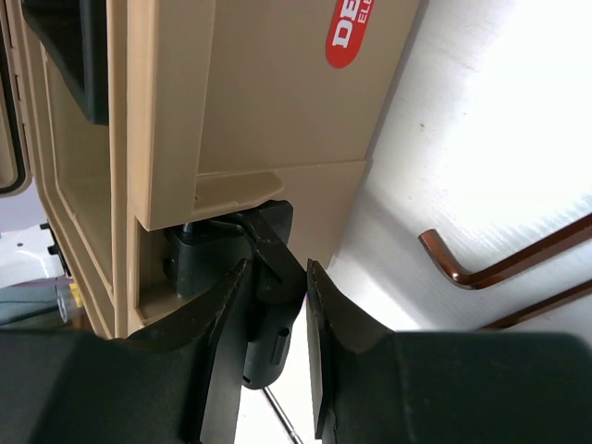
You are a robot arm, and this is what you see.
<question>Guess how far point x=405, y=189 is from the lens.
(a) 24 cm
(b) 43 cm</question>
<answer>a</answer>
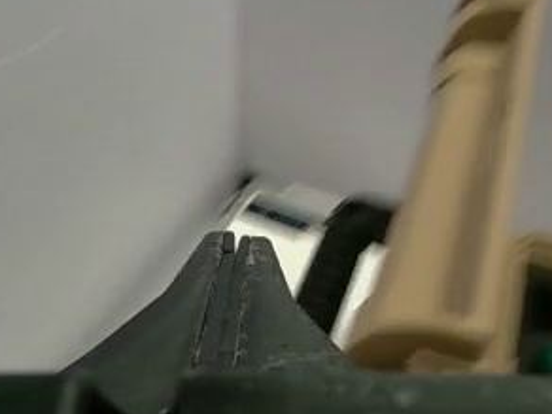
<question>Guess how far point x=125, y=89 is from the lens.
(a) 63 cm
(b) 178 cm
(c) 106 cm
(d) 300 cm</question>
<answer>a</answer>
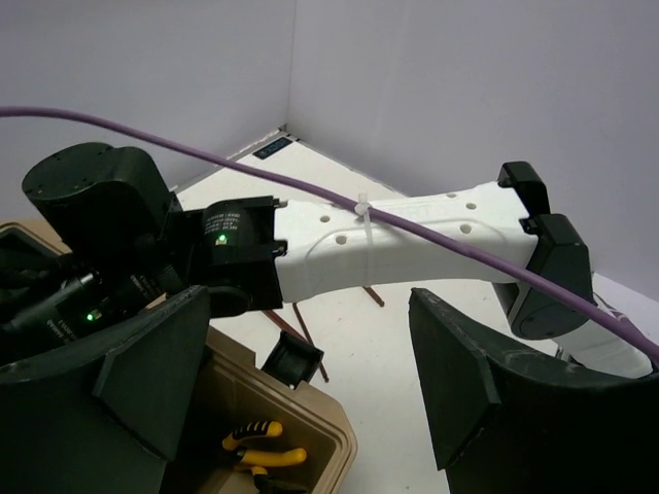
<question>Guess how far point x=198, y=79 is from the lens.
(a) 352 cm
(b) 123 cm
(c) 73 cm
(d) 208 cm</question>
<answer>c</answer>
